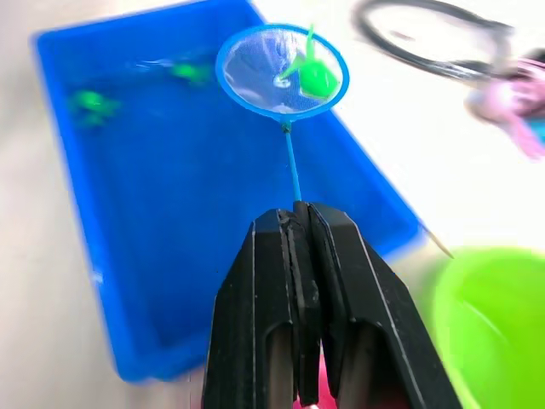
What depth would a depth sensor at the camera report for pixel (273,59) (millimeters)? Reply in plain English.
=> About 188 mm.
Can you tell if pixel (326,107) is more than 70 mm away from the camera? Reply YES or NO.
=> YES
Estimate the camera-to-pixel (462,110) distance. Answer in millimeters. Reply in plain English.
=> That's 380 mm.
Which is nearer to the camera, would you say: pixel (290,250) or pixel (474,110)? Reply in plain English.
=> Pixel (290,250) is the nearer one.
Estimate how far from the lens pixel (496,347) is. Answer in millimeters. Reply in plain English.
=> 217 mm from the camera.
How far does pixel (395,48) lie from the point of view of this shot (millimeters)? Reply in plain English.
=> Roughly 429 mm.
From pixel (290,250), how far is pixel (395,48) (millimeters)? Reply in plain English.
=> Straight line: 445 mm.
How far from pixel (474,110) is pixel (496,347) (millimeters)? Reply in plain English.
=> Looks like 276 mm.
